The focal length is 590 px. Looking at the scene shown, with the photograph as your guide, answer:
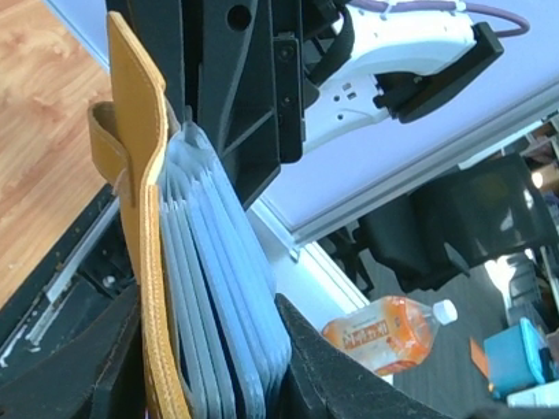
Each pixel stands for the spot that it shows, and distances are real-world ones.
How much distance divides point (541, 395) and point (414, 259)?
1706 millimetres

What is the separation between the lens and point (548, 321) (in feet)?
15.736

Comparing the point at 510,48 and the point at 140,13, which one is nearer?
the point at 140,13

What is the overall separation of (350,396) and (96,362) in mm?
38

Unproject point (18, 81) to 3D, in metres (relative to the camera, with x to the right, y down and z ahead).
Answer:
(-0.313, -0.154, 0.679)

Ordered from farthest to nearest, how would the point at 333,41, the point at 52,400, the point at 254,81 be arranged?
the point at 333,41 > the point at 254,81 > the point at 52,400

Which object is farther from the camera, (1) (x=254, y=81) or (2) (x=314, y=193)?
(2) (x=314, y=193)

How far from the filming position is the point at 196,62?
19.2 centimetres

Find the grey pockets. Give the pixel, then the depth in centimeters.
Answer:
(218, 247), 10.9 centimeters

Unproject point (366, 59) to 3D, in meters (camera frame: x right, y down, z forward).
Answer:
(0.057, -0.101, 0.409)

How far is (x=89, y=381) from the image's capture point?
0.258 ft

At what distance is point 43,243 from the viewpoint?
0.599 meters

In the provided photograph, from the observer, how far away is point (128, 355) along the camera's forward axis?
9.3cm

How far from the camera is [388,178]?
946 mm

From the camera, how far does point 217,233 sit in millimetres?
111

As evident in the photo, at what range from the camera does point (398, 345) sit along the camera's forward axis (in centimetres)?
84.5

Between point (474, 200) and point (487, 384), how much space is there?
168.6cm

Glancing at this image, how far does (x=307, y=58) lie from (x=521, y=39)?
1.829 feet
